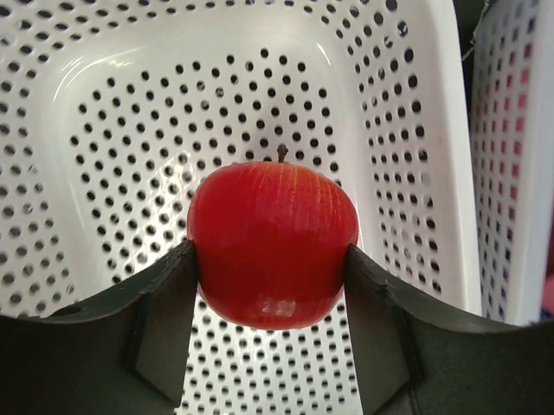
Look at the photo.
### depth check: point (150, 277) beyond point (216, 112)?
No

### Checking: how far is point (338, 100) from point (177, 379) in cm?
17.8 centimetres

### Give the depth of point (178, 194) relative to the camera. Measure in cm.
22.1 centimetres

### Between point (279, 98) and point (208, 255), how far is it in cm?
12.5 centimetres

### Which of these is closer to the viewer: point (279, 98) or point (177, 379)?
Point (177, 379)

### Kindly provide the distance between point (178, 194) and point (150, 277). Measure in cm.
12.9 centimetres

### Estimate the distance between the camera and point (338, 100). Measure in cm.
21.3 centimetres

### What depth does the camera see point (208, 255) at in cm?
12.8 centimetres

